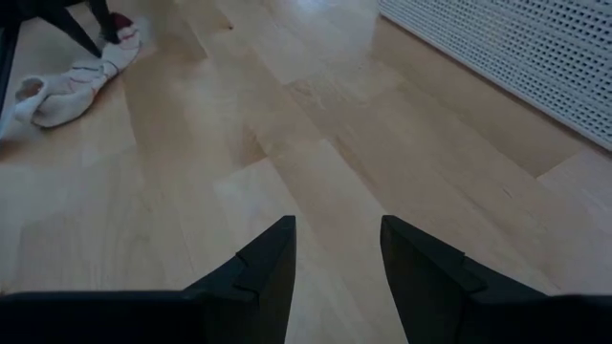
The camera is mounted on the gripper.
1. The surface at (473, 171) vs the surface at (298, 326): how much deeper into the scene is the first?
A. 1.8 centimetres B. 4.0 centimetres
B
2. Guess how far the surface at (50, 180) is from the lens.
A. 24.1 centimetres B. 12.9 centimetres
A
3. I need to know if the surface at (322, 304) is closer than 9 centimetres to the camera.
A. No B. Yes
A
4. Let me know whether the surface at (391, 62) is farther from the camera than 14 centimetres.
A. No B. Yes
B
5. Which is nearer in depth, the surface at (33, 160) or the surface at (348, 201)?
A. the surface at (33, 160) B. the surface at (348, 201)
B
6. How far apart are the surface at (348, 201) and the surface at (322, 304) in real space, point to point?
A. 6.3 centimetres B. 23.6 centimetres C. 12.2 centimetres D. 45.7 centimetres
A
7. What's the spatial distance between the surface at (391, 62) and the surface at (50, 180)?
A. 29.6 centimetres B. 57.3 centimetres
A
